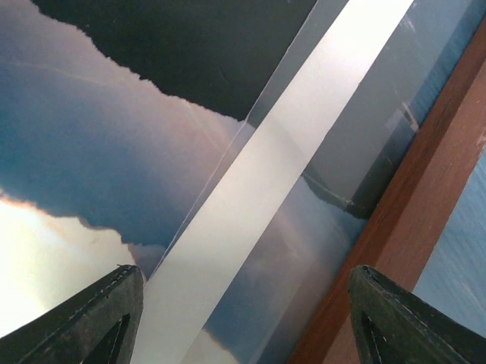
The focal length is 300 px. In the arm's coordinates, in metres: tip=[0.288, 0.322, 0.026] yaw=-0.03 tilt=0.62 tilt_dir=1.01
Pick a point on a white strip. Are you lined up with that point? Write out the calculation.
White strip: pixel (288, 152)
Spot straight below the gripper: (233, 274)
Offset right in the image ≈ 0.022 m
Offset up in the image ≈ 0.046 m
Image right, in the arm's axes = (cos(yaw), sin(yaw)) = (cos(-0.03), sin(-0.03)) = (1.000, -0.030)
Image up, in the arm's axes = (-sin(yaw), cos(yaw)) = (0.030, 1.000)
Move = offset right × image right + offset up × image up = 0.022 × (1.000, -0.030) + 0.046 × (0.030, 1.000) = (0.023, 0.045) m
New position = tip + move = (0.288, 0.322) + (0.023, 0.045) = (0.311, 0.367) m
Distance to move = √(0.023² + 0.045²) = 0.051 m
Lined up (within 0.02 m)? 0.051 ≥ 0.02, so no
